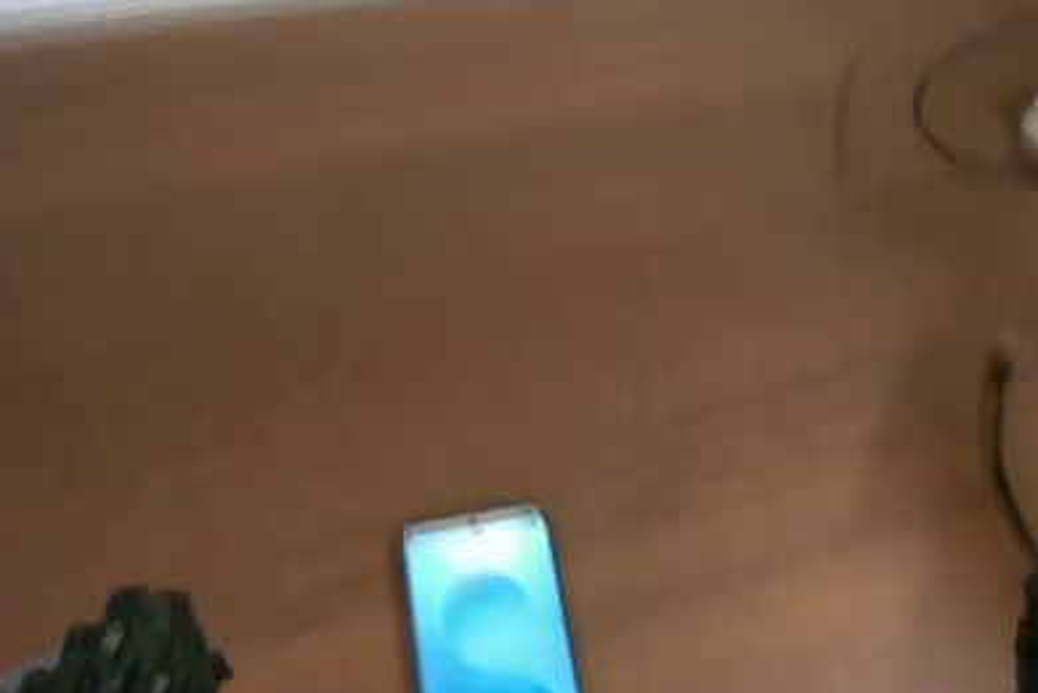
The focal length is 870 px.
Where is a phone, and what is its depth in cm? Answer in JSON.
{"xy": [495, 657], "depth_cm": 41.8}
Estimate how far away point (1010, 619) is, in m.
0.471
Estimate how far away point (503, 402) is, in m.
0.481
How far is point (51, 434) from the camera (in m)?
0.435
